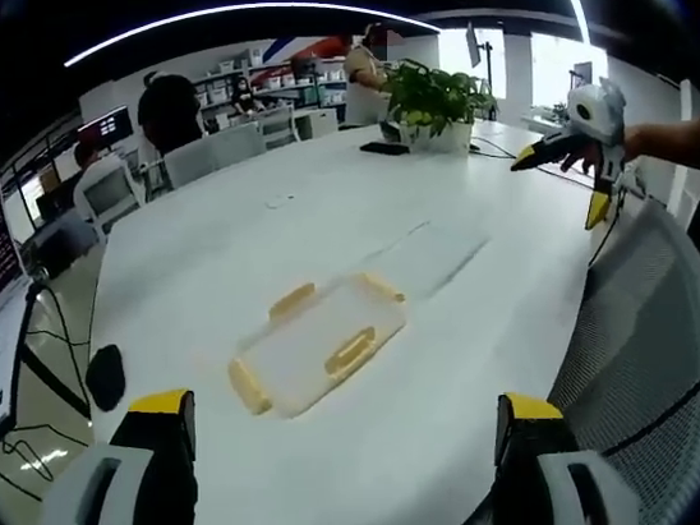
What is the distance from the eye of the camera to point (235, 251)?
1.433 feet

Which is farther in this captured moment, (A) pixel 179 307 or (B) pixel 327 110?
(B) pixel 327 110

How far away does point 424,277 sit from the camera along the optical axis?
340 millimetres

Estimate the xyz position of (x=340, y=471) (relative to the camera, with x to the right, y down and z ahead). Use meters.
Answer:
(-0.007, 0.164, 0.165)

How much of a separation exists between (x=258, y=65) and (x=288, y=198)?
20.318ft

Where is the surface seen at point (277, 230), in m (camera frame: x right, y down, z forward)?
(-0.131, -0.058, 0.477)

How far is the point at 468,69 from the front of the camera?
163.70 inches

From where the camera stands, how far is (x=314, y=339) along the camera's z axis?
0.277 meters

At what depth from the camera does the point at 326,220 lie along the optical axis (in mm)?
486

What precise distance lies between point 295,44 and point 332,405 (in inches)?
279.24

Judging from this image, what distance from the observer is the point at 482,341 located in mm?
251

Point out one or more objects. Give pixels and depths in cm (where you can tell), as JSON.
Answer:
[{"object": "potted plant", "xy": [436, 102], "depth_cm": 72.2}, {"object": "white table", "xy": [327, 492], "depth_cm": 15.1}, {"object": "clear plastic food container", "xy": [318, 348]}, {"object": "dark phone", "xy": [385, 148], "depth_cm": 86.0}]

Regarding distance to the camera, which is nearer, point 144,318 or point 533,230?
point 144,318

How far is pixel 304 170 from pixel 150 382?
0.679m

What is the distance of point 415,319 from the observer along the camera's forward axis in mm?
286

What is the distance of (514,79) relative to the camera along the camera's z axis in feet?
11.671

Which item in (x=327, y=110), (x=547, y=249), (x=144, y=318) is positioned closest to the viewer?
(x=144, y=318)

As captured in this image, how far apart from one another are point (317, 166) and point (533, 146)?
2.051 ft
